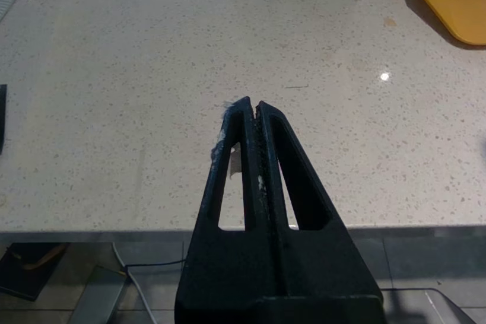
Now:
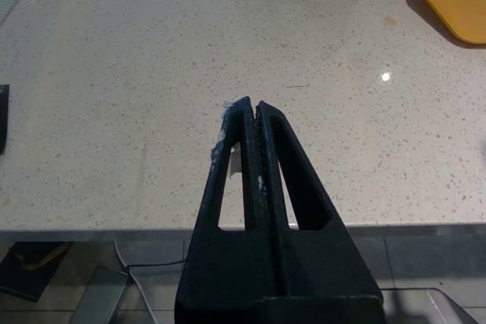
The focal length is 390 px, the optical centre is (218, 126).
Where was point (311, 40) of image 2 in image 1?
[311, 41]
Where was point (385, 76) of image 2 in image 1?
[384, 77]
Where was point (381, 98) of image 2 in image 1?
[380, 99]
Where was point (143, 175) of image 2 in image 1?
[141, 176]
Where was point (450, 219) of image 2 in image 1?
[448, 221]
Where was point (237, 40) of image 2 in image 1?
[236, 40]
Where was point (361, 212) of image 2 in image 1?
[359, 214]
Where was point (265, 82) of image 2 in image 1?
[264, 82]
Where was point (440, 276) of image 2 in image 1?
[438, 277]
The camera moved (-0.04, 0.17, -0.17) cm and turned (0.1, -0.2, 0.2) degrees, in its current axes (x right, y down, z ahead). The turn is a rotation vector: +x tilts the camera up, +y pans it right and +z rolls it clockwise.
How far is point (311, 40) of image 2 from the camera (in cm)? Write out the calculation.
Same point in image 1: (311, 41)
Lens distortion: small
With the camera's turn undone = (311, 41) rotated by (-0.1, 0.2, -0.2) degrees = (312, 41)
Shift in x = 312 − 311 = 1 px, too small to triangulate
Estimated depth ≈ 44.9 cm
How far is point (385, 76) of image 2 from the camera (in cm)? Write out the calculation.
Same point in image 1: (384, 77)
Lens distortion: small
With the camera's turn undone = (384, 77) rotated by (-0.1, 0.2, -0.2) degrees = (385, 77)
Shift in y = 77 − 76 = 1 px, too small to triangulate
Estimated depth ≈ 41.9 cm
